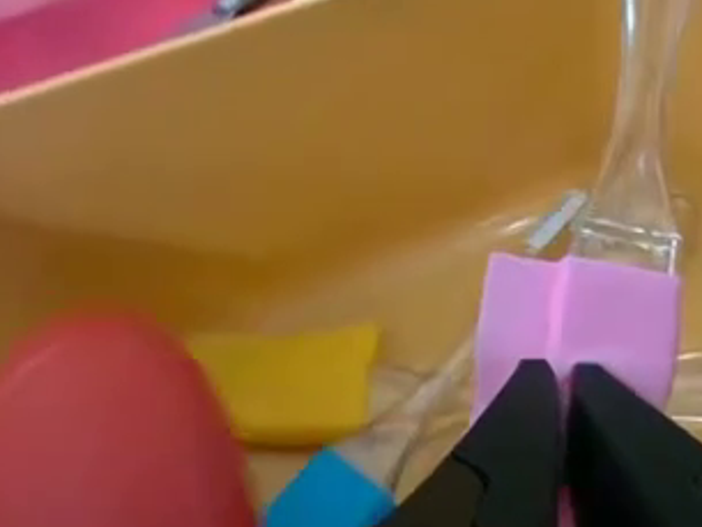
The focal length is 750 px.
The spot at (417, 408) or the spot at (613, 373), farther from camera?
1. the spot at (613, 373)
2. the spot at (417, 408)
2

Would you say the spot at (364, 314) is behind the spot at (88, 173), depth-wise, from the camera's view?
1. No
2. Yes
2

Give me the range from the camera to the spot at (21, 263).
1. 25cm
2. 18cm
2

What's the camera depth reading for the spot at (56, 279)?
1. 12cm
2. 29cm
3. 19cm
3

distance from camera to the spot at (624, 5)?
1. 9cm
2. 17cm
2

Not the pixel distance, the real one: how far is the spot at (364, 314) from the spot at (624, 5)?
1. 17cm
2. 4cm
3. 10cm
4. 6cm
3

